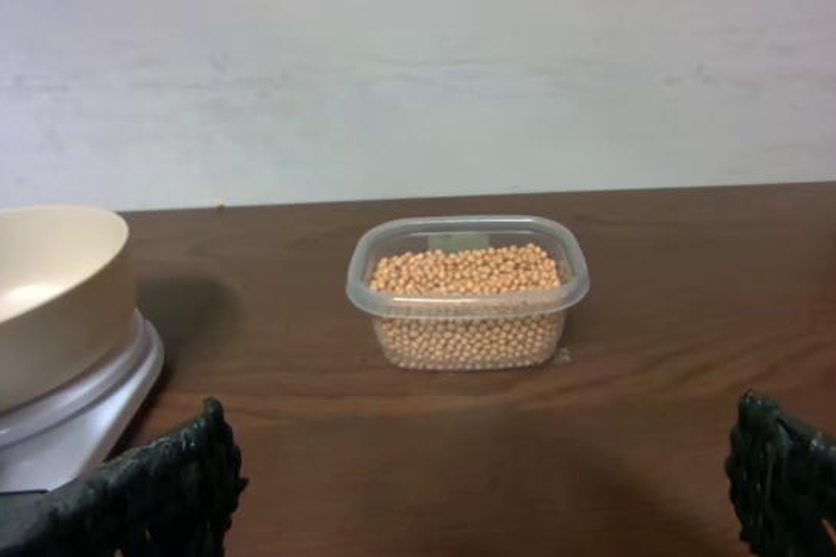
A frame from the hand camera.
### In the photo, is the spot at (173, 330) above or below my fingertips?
above

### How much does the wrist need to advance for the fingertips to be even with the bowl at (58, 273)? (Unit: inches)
roughly 9.7 in

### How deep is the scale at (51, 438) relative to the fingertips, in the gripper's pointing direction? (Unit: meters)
roughly 0.140 m

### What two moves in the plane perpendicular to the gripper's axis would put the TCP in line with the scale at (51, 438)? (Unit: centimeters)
23.6 cm to the left / 12.6 cm down

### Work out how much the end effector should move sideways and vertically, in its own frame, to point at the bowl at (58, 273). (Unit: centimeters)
29.7 cm to the left / 7.3 cm down

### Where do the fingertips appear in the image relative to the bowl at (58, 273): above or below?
below

